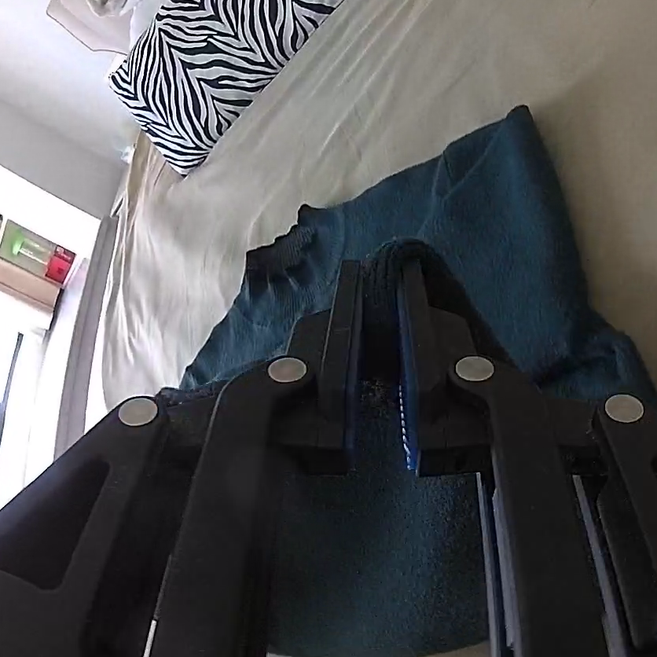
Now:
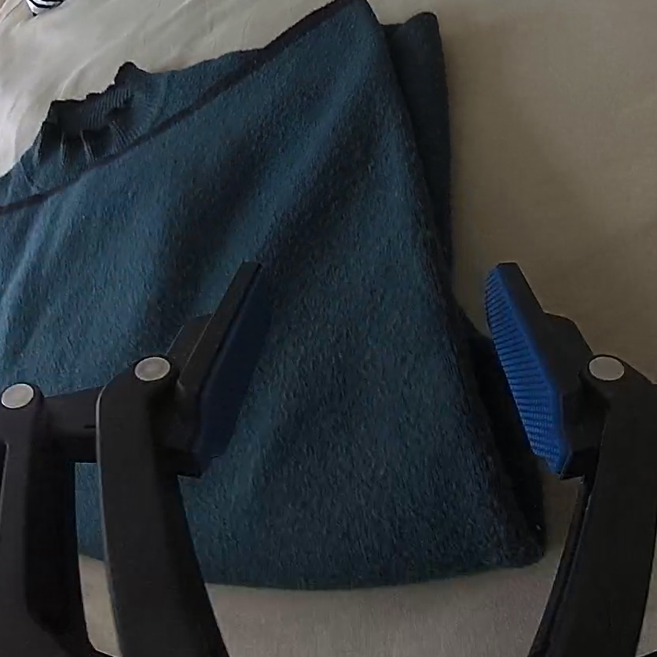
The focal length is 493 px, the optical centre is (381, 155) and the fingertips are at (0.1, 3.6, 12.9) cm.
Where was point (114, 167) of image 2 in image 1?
[320, 292]
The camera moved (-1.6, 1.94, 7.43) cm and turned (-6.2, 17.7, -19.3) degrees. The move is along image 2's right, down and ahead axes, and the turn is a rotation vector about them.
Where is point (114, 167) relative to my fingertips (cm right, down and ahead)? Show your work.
In image 1: (320, 292)
Lens distortion: too large to triangulate
Estimated depth ≈ 26.6 cm
Right of the camera ≈ -16.1 cm
Down from the camera ≈ 0.7 cm
Offset = (right, down, depth) − fingertips = (-16.1, 0.7, 26.6) − (0.1, 3.6, 12.9) = (-16.2, -2.9, 13.7) cm
Between the fingers? no
